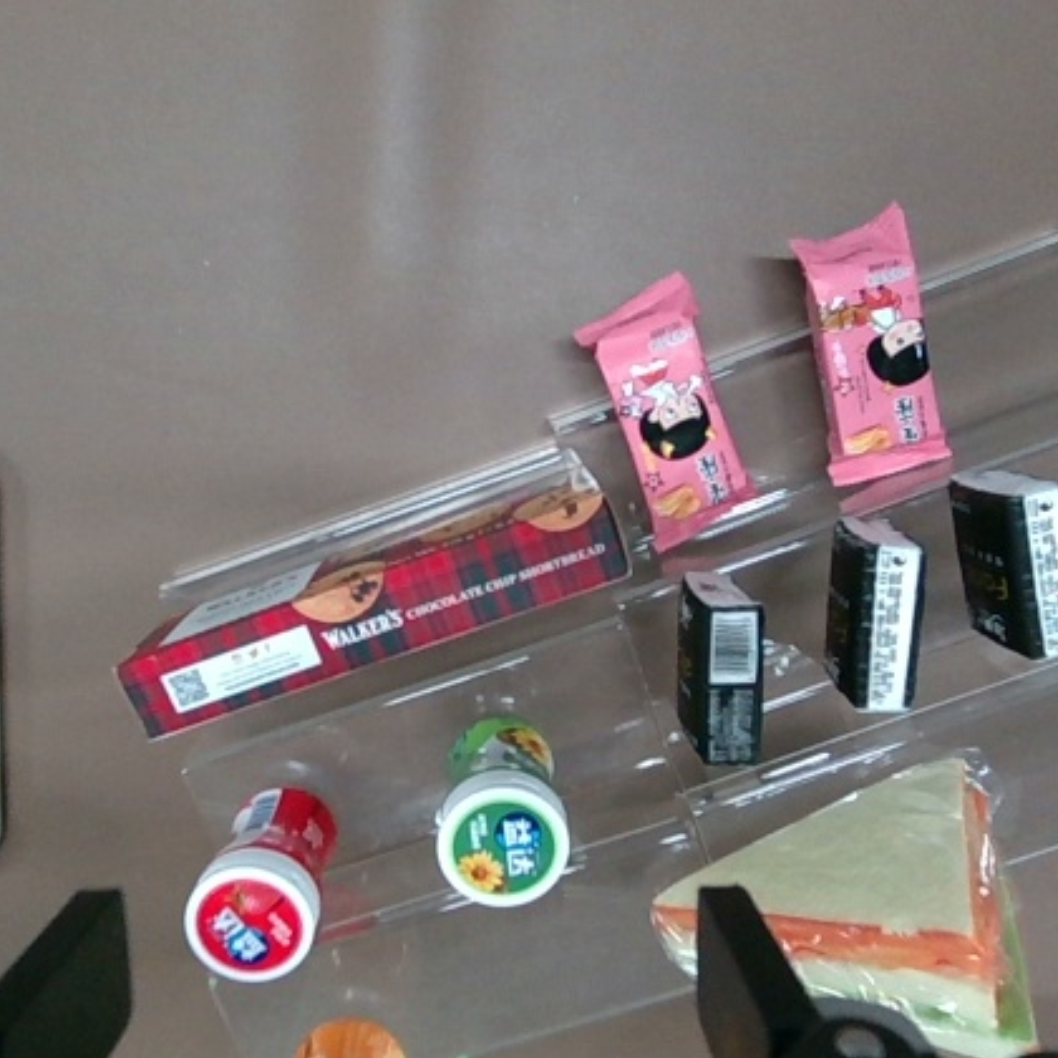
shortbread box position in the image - 376,610
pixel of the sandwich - 880,908
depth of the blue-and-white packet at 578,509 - not visible
